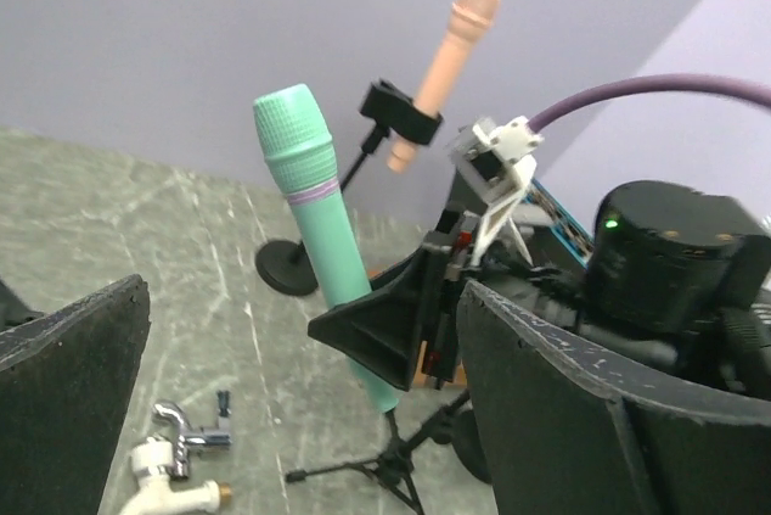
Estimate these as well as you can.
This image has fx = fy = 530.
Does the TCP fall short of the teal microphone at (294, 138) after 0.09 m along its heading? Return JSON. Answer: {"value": true}
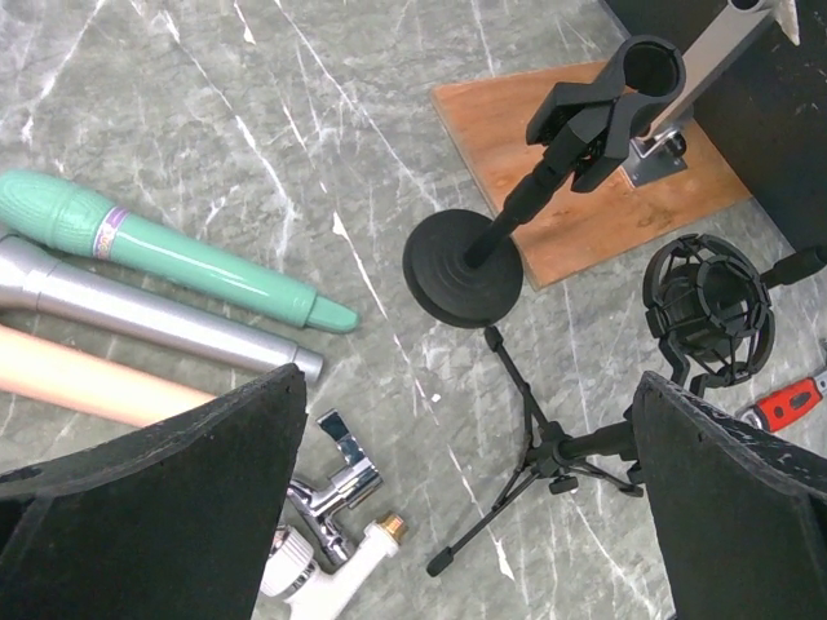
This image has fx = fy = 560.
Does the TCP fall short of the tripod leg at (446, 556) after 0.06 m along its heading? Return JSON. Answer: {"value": false}
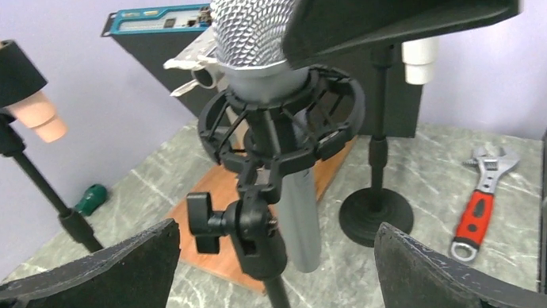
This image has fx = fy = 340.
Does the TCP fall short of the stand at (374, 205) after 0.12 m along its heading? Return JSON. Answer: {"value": true}
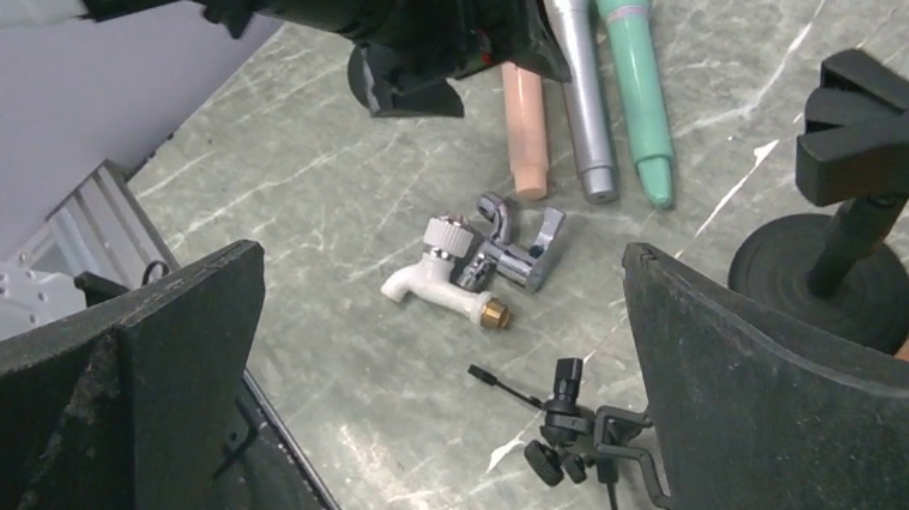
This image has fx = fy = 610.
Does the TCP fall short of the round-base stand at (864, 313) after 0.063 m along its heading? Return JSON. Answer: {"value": true}
